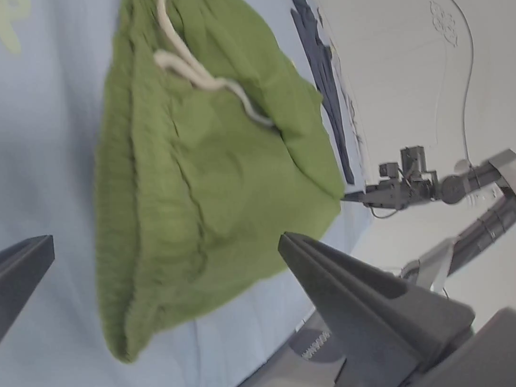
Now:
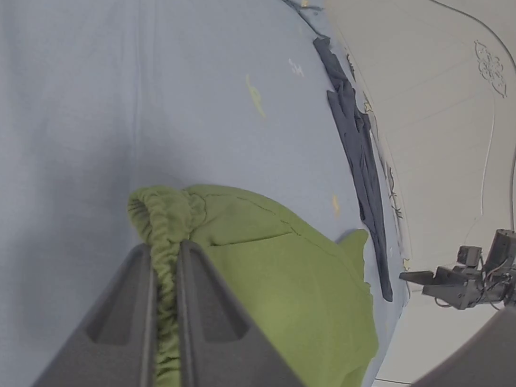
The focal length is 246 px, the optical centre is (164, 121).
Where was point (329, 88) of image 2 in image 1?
[293, 8]
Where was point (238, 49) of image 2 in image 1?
out of view
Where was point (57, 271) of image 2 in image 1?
out of view
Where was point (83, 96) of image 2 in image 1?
out of view
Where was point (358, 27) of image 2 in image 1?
out of view
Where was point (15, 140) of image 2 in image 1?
out of view
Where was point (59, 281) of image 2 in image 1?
out of view
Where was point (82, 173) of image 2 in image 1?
out of view
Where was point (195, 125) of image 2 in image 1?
out of view
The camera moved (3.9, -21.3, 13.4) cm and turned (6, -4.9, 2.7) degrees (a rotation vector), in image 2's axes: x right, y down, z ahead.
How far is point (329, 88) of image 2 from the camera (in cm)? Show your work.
Match in image 1: (293, 8)
Lens distortion: too large to triangulate
Depth ~ 53.4 cm
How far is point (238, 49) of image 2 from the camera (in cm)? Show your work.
Match in image 1: out of view, so can't triangulate
Depth ~ 29.2 cm
